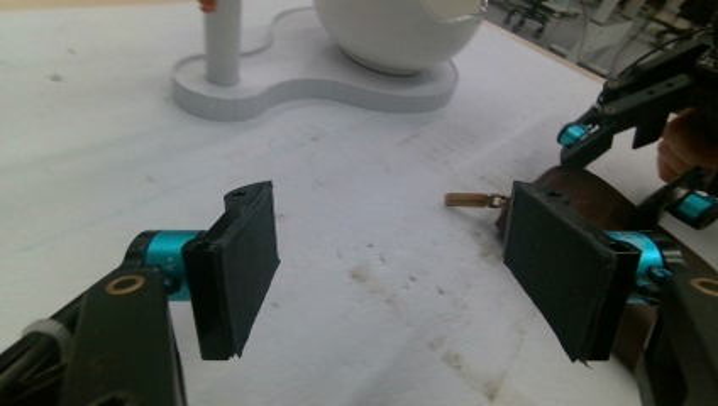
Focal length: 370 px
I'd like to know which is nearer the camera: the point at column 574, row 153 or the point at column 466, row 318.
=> The point at column 466, row 318.
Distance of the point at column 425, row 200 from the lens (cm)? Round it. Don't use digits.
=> Twenty-two centimetres.
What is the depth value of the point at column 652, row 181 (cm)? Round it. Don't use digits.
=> Thirty-one centimetres.
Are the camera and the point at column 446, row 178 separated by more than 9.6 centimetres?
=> Yes.
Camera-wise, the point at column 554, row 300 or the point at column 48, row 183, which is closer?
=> The point at column 554, row 300.
